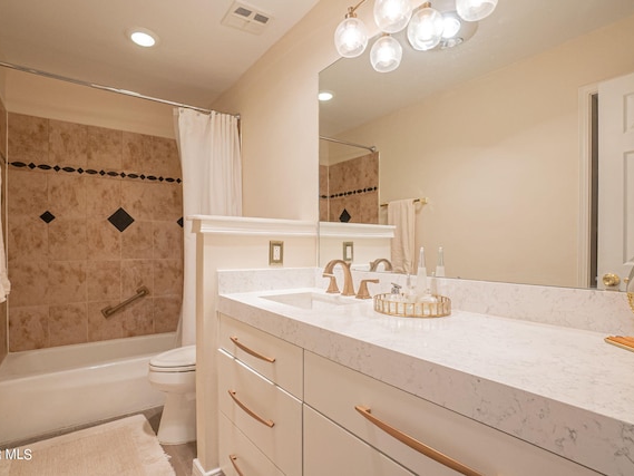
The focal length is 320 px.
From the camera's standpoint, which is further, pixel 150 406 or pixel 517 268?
pixel 150 406

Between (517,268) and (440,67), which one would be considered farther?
(440,67)

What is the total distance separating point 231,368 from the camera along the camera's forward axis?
1.36 metres

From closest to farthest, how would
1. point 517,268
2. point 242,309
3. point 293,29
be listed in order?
point 517,268, point 242,309, point 293,29

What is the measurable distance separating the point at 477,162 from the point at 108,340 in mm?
3201

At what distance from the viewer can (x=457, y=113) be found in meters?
1.25

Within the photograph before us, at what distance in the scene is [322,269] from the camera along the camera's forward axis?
1.83 metres

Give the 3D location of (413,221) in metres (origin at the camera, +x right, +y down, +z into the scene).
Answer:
(0.42, -0.07, 1.40)

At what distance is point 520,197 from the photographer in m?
1.08

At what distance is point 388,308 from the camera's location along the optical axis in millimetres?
1143

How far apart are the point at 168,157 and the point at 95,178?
2.22ft

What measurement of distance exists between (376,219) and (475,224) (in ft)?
1.56

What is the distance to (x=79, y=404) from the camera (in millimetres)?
2024

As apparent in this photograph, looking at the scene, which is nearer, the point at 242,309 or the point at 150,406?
the point at 242,309

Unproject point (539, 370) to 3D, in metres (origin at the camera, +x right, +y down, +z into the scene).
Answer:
(0.41, 0.24, 0.60)

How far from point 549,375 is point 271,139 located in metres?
2.08

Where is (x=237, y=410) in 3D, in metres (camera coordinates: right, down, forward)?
(-0.32, 0.70, 1.31)

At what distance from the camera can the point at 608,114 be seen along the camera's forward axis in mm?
911

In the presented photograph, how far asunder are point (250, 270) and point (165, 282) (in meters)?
1.94

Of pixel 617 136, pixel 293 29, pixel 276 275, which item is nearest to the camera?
pixel 617 136

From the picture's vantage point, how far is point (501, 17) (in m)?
1.13

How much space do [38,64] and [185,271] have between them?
200 centimetres

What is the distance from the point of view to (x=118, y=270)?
2.93 m
